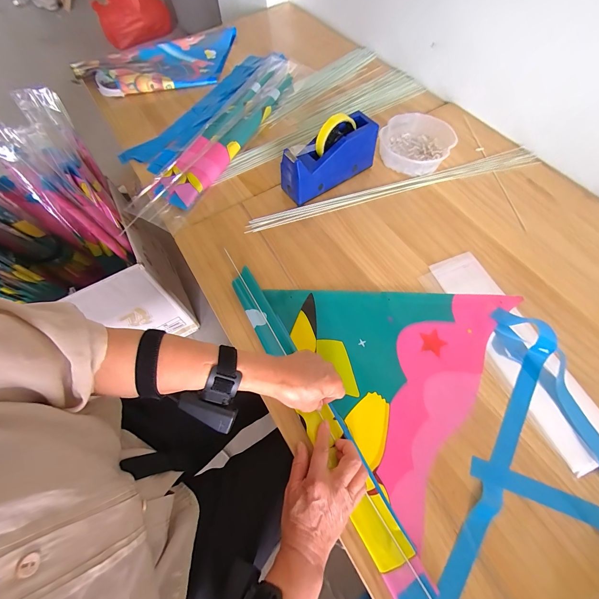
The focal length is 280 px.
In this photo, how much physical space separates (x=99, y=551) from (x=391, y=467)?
1.074ft

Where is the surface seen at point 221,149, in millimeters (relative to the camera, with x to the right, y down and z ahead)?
(-181, -349, 664)

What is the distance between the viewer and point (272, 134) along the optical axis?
28.24 inches

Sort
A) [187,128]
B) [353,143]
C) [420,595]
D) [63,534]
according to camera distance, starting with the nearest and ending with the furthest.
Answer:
[63,534]
[420,595]
[353,143]
[187,128]

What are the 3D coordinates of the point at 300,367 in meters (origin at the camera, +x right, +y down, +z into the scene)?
(0.001, 0.086, 0.356)

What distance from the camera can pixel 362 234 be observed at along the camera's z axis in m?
0.570

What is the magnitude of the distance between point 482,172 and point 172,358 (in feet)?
2.339

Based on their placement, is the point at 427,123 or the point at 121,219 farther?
the point at 121,219

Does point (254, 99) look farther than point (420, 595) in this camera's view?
Yes

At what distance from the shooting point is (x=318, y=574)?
0.991 feet

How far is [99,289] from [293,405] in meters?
0.578

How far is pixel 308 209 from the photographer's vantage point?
59.3 centimetres

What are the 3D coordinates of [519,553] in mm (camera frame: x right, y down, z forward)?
(267, 309, 338)

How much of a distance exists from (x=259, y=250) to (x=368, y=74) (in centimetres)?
66.9

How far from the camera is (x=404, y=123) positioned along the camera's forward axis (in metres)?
0.672

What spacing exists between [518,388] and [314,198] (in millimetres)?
494

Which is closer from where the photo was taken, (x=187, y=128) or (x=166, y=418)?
(x=166, y=418)

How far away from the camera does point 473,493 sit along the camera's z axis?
0.367 m

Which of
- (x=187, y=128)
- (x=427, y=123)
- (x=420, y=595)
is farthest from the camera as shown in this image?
(x=187, y=128)

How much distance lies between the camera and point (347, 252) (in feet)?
1.805

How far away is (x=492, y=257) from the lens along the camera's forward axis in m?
0.533

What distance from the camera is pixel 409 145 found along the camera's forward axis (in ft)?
2.189

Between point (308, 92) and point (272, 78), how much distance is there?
10.9 cm
